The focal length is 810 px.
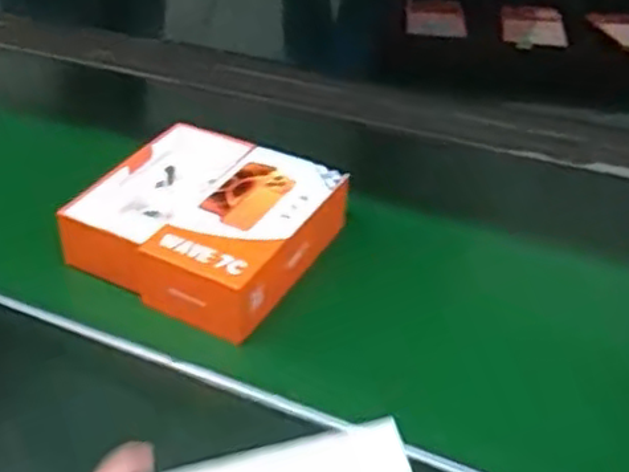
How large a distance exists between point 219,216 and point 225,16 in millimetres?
1240

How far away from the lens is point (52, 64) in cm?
101.0

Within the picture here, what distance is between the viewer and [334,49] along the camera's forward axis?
5.591 feet

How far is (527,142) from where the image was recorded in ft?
2.956

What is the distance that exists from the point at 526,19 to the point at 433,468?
707 millimetres

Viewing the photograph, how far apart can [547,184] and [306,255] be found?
1.082ft

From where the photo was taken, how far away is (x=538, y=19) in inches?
41.83

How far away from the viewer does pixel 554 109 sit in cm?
98.9

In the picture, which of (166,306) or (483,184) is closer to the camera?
(166,306)

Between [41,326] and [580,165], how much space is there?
0.560 metres

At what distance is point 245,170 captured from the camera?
69.9cm

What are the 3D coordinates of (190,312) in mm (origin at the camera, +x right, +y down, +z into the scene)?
(-95, 58, 605)

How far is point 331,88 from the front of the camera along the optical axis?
3.107ft

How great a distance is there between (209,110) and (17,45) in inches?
11.49

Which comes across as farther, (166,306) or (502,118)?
(502,118)

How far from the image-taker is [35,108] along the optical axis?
3.329 ft

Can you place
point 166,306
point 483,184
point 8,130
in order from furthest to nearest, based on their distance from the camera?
point 8,130 > point 483,184 > point 166,306

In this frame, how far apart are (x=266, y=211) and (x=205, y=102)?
357mm

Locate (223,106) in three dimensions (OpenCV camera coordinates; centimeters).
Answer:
(-11.1, -15.6, 96.6)

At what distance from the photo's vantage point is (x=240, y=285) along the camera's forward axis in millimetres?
581

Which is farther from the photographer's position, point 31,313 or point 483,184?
point 483,184

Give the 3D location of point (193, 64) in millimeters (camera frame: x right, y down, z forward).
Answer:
(-152, -215, 999)

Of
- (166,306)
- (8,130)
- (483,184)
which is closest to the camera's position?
(166,306)
